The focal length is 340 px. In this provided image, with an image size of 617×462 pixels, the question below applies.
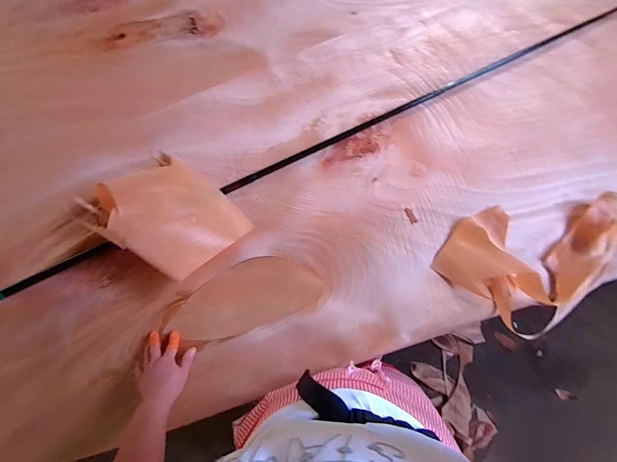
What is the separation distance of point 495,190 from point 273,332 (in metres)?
0.574

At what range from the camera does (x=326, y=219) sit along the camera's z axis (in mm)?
746

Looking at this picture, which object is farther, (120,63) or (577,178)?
(120,63)

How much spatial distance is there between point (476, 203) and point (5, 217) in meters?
1.075

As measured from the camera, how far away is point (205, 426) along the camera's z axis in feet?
2.098

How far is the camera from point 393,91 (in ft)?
2.839

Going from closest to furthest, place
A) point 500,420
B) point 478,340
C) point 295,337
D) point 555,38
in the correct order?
point 295,337 → point 555,38 → point 500,420 → point 478,340

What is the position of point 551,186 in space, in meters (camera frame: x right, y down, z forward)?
(0.536, -0.098, 0.741)

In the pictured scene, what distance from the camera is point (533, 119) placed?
2.726 feet

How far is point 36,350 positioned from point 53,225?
27.1cm

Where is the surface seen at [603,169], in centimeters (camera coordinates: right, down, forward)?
(68.0, -14.1, 77.5)

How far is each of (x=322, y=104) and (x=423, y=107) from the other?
25.4 cm

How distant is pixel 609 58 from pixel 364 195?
2.515 ft

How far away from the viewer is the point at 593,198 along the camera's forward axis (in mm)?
714

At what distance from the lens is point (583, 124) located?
2.707ft

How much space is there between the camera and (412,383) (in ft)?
2.219

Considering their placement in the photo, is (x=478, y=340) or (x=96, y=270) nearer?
(x=96, y=270)

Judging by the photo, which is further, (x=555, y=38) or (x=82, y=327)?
(x=555, y=38)

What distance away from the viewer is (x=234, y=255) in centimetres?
71.4

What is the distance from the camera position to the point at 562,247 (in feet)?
2.334

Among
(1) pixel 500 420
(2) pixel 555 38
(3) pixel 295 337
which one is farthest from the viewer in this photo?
(1) pixel 500 420

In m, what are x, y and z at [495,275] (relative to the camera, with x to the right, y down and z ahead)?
(0.378, 0.090, 0.680)

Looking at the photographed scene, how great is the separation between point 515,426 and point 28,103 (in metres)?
1.806
